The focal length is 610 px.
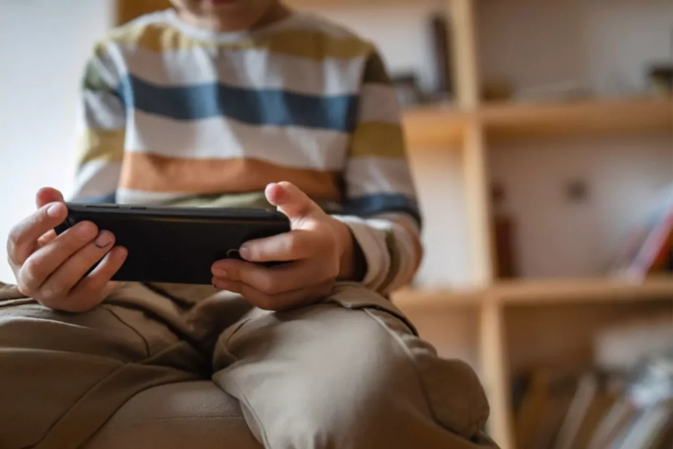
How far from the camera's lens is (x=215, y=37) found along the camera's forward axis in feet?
2.61

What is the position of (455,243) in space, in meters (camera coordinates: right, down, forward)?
(0.30, 0.05, 1.55)

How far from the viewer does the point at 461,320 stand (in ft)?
5.08

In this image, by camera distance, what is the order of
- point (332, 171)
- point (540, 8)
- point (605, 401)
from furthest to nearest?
point (540, 8) > point (605, 401) > point (332, 171)

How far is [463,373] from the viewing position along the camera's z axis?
0.46 metres

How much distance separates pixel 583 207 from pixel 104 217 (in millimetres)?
1348

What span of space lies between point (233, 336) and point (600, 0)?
1481mm

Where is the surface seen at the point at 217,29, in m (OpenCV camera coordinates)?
(-0.15, -0.25, 0.79)

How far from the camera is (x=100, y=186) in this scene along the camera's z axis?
2.43ft

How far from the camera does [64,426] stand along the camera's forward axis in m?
0.44

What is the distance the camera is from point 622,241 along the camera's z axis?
1.54 meters

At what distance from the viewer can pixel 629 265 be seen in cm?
145

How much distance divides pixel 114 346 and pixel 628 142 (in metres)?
1.45

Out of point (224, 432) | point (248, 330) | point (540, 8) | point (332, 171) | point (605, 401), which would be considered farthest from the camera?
point (540, 8)

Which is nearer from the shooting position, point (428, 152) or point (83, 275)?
point (83, 275)

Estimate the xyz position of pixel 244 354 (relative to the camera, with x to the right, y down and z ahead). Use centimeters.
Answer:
(-8, 11, 51)

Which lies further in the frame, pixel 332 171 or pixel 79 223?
pixel 332 171

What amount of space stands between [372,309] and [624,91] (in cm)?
133

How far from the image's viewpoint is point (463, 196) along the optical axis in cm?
157

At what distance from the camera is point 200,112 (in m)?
0.77

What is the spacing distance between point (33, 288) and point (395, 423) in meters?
0.32

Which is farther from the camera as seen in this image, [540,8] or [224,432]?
[540,8]

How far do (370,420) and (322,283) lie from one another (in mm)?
156
